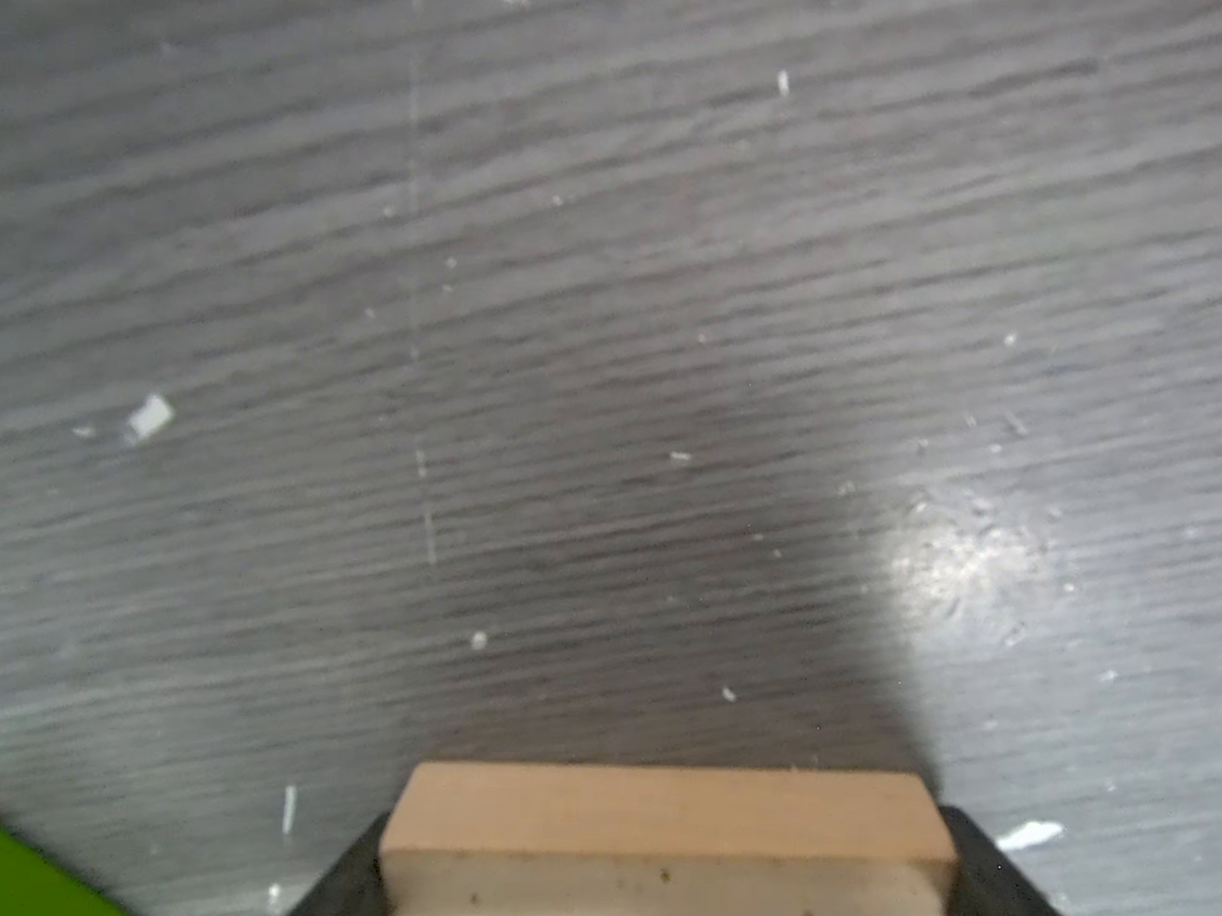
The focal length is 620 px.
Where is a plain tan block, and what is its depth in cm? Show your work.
Pixel: (561, 877)
Opposite edges: (382, 872), (949, 885)
Apparent size = √((949 - 382)² + (885 - 872)²) = 567 px
Actual size ≈ 7.3 cm
Depth = focal length · actual size / apparent size = 620 · 7.3 / 567 = 8.0 cm
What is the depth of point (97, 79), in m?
0.064
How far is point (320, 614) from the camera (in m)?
0.083
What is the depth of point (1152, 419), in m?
0.076
